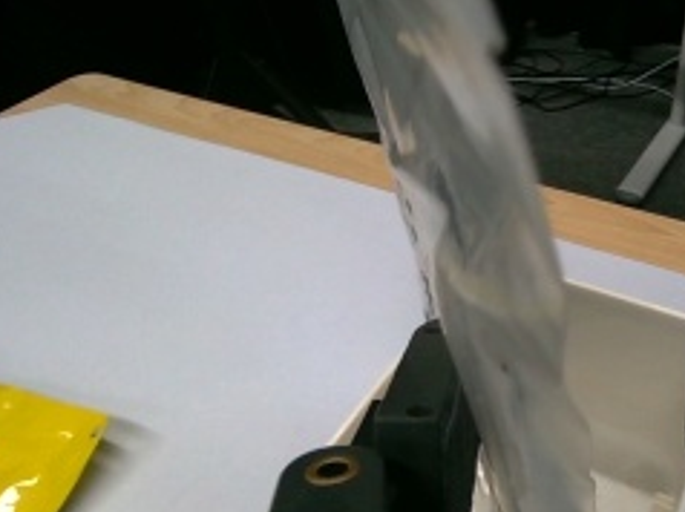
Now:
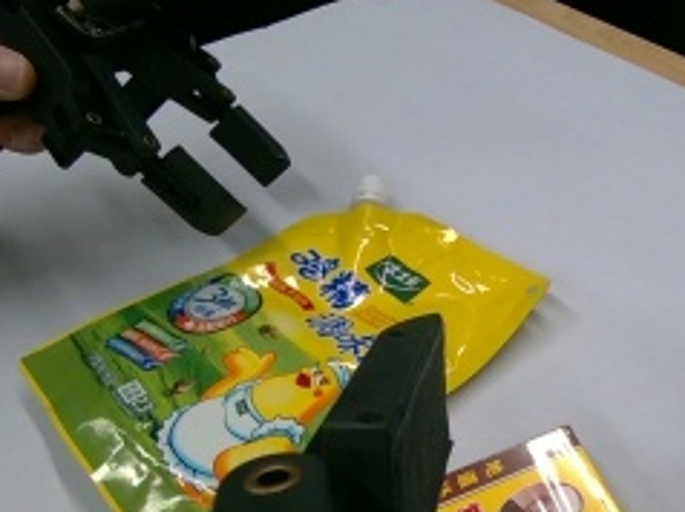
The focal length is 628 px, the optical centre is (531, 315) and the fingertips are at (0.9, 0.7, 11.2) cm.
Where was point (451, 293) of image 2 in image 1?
[12, 461]
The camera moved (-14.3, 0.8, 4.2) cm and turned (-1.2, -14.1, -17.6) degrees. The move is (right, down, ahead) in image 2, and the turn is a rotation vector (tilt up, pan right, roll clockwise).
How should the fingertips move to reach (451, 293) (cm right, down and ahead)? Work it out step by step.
In image 1: (12, 461)
Lens distortion: small
With the camera's turn undone = (12, 461) rotated by (1.2, 14.1, 17.6) degrees = (217, 309)
Disparity in x = 217 - 451 = -234 px
Pixels from centre = 217 - 531 = -314 px
Depth = (focal length * move right - pixels from centre * move ahead) / disparity = (628 * (-14.3) - (-314) * 4.2) / (-234) = (-8980.4 - (-1318.8)) / (-234) = -7661.6 / (-234) = 32.7 cm
Right of the camera = (x - centre x) * depth / focal length = (451 - 531) * 32.7 / 628 = -4.2 cm
Down from the camera = (y - centre y) * depth / focal length = (293 - 315) * 32.7 / 628 = -1.1 cm
Offset = (right, down, depth) - fingertips = (-4.2, -1.1, 32.7) - (0.9, 0.7, 11.2) = (-5.1, -1.8, 21.5) cm
Between the fingers? no
